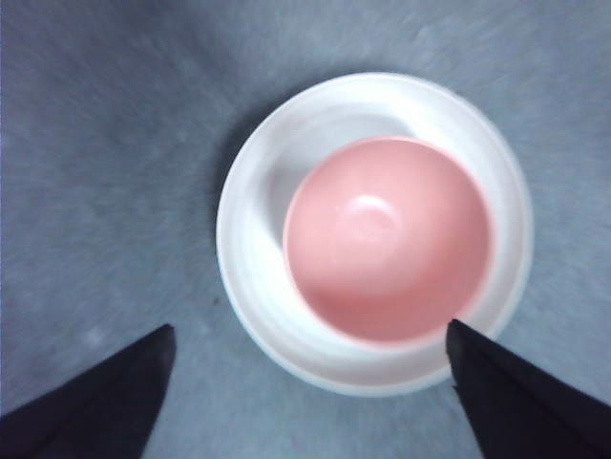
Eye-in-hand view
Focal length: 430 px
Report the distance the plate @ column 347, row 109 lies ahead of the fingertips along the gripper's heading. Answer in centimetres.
Looks like 19 centimetres.
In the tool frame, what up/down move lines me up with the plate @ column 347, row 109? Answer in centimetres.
Move the gripper 5 centimetres up.
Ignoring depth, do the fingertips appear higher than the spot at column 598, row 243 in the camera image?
No.
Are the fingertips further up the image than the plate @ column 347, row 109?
No.
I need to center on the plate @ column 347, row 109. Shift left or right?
I'm going with right.
